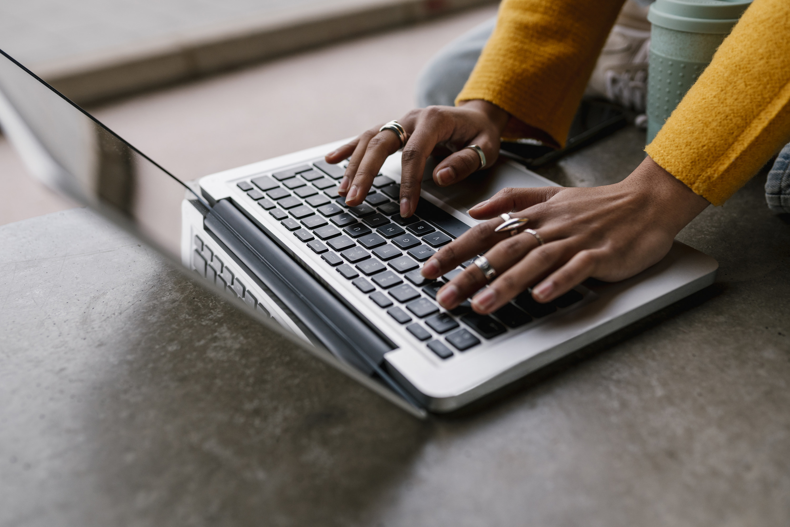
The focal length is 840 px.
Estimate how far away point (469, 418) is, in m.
0.475
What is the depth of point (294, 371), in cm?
51.3
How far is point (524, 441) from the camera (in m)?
0.463
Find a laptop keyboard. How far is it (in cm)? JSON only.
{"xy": [382, 255], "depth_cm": 56.7}
